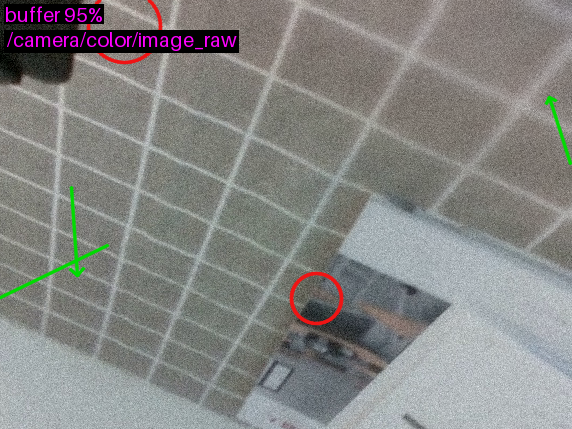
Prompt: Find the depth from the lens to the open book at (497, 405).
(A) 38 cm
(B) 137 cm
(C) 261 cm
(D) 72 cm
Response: A

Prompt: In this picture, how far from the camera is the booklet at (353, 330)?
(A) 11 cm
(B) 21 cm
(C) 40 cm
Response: C

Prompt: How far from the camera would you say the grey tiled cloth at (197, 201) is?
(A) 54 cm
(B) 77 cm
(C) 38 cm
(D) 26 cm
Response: C

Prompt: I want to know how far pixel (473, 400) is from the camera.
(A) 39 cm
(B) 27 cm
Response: A

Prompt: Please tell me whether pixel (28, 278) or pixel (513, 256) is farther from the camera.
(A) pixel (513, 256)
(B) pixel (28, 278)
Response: B

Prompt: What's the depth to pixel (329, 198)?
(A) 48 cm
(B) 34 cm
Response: B

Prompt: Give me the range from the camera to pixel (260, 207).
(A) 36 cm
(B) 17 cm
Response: A

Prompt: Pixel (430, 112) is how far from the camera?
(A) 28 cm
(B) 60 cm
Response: A

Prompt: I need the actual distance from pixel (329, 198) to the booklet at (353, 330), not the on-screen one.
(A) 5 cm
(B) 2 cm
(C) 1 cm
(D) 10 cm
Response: D

